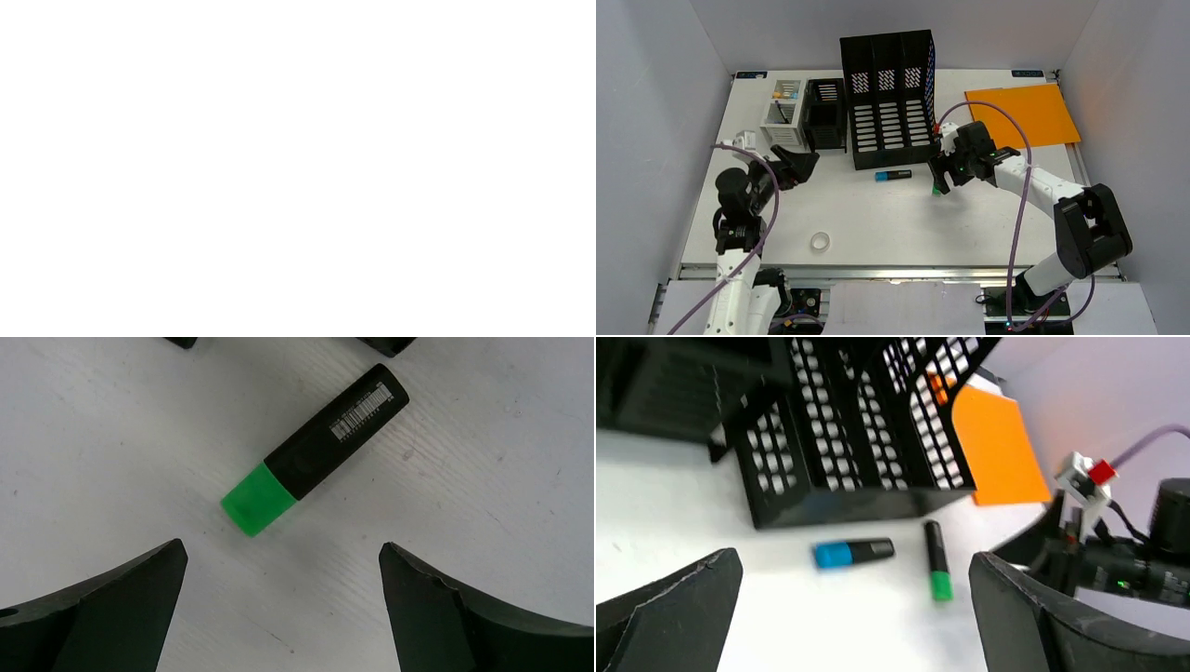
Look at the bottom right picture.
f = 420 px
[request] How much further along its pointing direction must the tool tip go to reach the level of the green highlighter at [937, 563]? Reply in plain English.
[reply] Looking down the gripper's axis, the fingertips are behind the green highlighter at [937, 563] by 0.196 metres.
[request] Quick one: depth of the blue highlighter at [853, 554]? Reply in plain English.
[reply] Looking through the camera, the blue highlighter at [853, 554] is about 0.423 metres away.
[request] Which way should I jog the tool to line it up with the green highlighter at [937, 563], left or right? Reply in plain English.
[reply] Relative to the end effector, the green highlighter at [937, 563] falls on the right.
